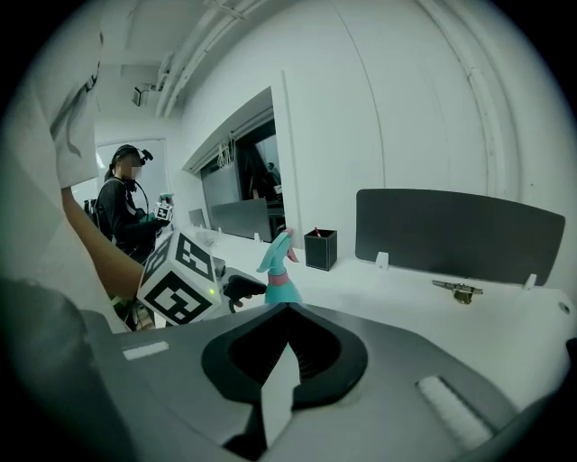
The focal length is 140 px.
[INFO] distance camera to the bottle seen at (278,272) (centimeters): 19.2
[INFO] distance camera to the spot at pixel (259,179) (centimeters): 150.3
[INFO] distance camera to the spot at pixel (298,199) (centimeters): 78.9
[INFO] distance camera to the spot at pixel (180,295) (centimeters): 10.2
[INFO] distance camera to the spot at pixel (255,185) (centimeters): 148.9
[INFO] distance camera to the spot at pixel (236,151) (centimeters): 128.3
